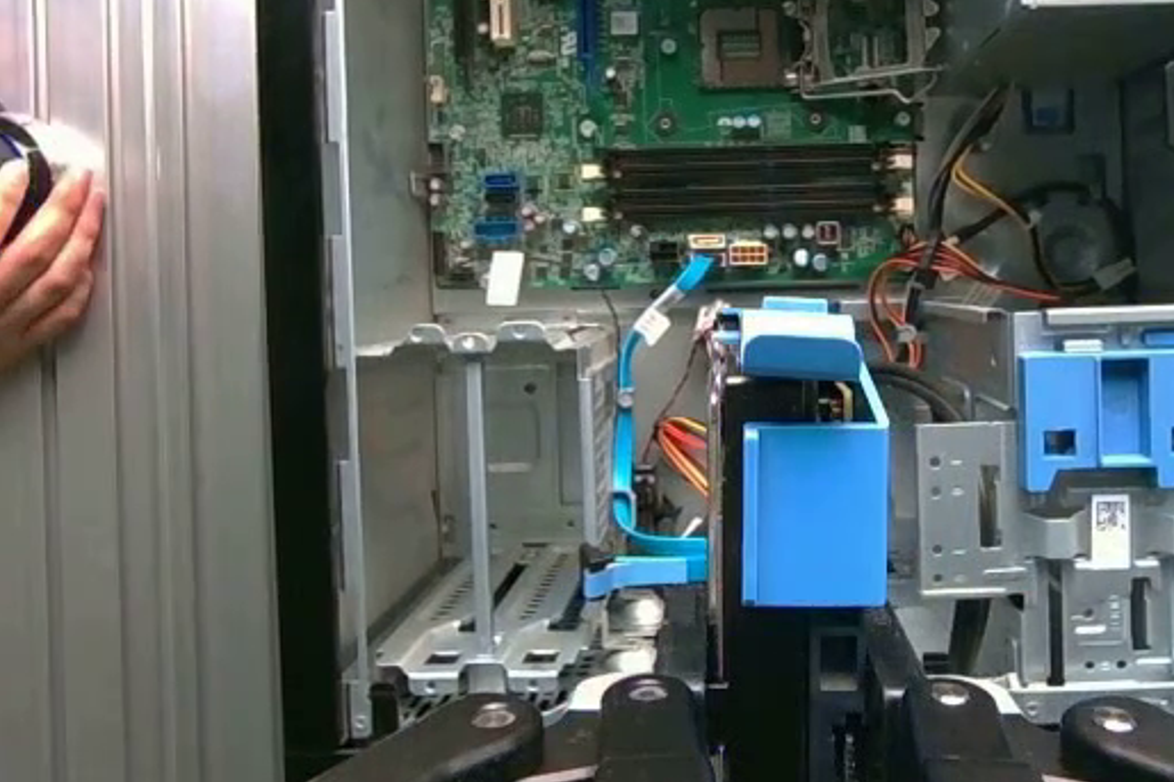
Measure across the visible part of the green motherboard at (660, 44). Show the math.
True size ≈ 24.6 cm
Endpoints: (427, 47), (928, 41)
Size in pixels = √((928 - 427)² + (47 - 41)²) = 501 px
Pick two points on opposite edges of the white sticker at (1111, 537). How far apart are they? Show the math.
True size ≈ 2.5 cm
Endpoints: (1111, 495), (1111, 568)
Size in pixels = 568 - 495 = 73 px
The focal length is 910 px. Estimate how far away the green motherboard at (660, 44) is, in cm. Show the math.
Depth = focal length × true size / size in pixels = 910 × 24.6 / 501 = 44.7 cm
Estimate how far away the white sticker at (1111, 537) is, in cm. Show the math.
Depth = focal length × true size / size in pixels = 910 × 2.5 / 73 = 31.2 cm
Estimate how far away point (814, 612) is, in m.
0.127
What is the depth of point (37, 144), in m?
0.457
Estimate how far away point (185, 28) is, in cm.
47.1
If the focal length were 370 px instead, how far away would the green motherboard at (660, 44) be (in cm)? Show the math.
Depth = focal length × true size / size in pixels = 370 × 24.6 / 501 = 18.2 cm
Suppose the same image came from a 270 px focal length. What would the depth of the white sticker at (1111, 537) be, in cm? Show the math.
Depth = focal length × true size / size in pixels = 270 × 2.5 / 73 = 9.2 cm
